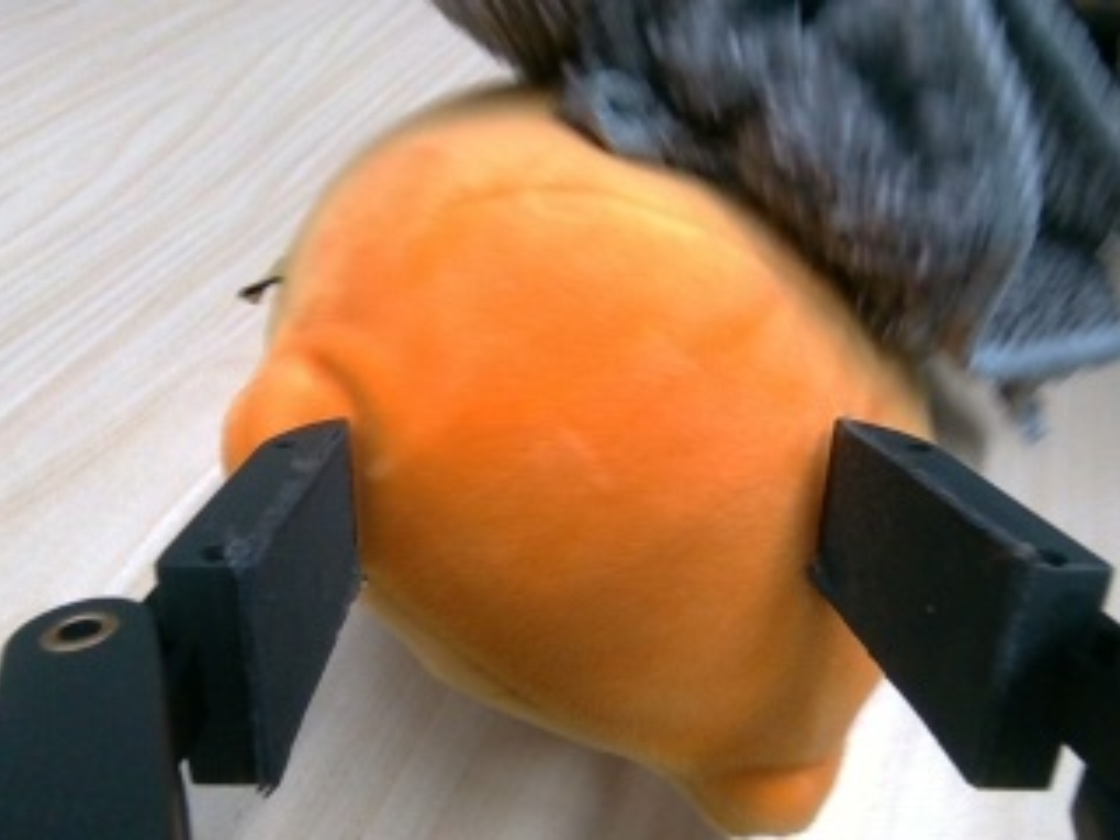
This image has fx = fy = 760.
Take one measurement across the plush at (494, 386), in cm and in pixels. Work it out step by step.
Actual size: about 7.6 cm
Opposite edges: (284, 268), (809, 563)
Size in pixels = sqrt((809 - 284)^2 + (563 - 268)^2) = 602 px
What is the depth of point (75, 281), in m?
0.240
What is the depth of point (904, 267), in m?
0.110
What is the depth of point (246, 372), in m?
0.217
